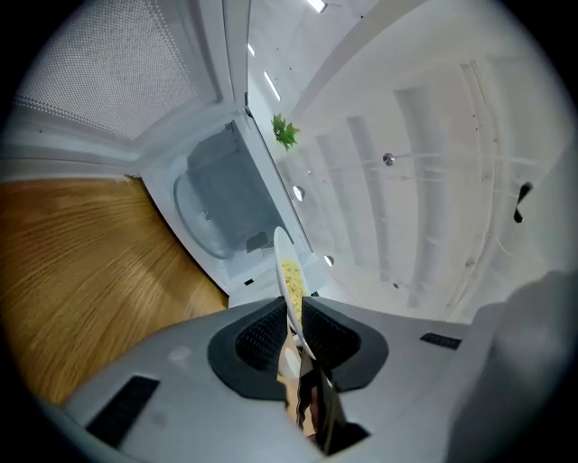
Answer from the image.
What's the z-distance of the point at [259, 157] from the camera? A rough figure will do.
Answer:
22 cm
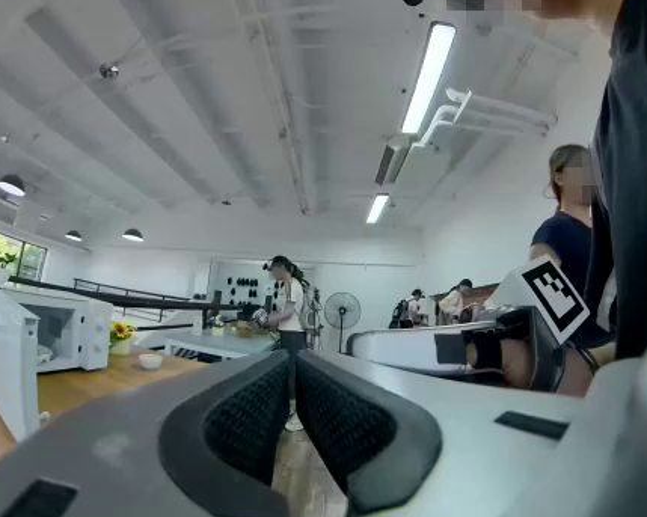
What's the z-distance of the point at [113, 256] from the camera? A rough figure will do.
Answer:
479 cm
